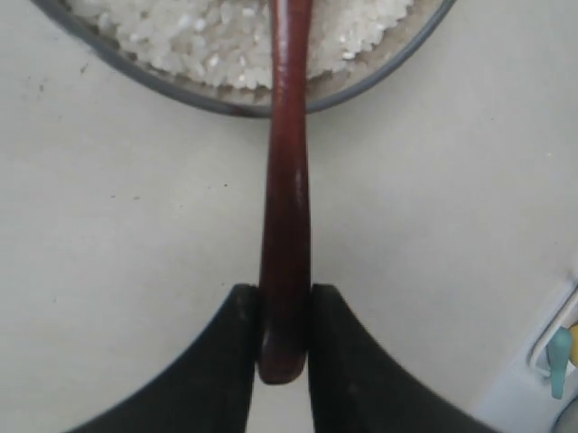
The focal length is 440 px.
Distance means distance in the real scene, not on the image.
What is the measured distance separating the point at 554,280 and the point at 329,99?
0.459 metres

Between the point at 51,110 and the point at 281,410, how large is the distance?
0.766ft

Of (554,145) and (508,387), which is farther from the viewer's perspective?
(508,387)

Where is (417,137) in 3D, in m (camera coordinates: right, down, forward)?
(0.074, -0.034, 0.253)

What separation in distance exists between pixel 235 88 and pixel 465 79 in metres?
0.183

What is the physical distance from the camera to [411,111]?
0.240 meters

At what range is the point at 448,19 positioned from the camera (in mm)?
227

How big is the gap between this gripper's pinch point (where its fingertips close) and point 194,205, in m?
0.084

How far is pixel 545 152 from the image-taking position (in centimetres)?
34.3

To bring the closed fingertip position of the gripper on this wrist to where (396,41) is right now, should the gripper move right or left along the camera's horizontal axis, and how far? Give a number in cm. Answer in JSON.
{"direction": "right", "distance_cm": 3.3}

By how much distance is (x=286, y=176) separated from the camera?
0.341 ft

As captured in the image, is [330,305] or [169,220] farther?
[169,220]

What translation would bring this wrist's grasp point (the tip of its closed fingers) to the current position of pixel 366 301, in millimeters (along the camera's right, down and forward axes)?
(52, 37, 174)

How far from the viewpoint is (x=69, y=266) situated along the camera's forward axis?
17.0 cm

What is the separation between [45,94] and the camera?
142 millimetres

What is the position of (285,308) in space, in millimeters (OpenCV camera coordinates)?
(0, 26, 105)

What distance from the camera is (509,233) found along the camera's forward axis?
1.210ft

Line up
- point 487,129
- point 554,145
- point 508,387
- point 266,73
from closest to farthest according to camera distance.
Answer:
point 266,73 → point 487,129 → point 554,145 → point 508,387

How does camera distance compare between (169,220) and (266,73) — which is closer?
(266,73)

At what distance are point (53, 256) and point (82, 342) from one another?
4.5cm

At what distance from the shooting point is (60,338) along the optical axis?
18.1 cm

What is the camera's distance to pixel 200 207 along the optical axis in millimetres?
191

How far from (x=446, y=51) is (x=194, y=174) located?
149mm

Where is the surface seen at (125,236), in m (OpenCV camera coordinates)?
(-0.064, 0.016, 0.177)

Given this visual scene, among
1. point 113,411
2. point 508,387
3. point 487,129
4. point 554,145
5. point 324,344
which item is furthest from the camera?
point 508,387

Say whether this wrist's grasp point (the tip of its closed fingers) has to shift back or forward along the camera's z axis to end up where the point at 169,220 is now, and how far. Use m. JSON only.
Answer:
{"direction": "forward", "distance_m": 0.065}
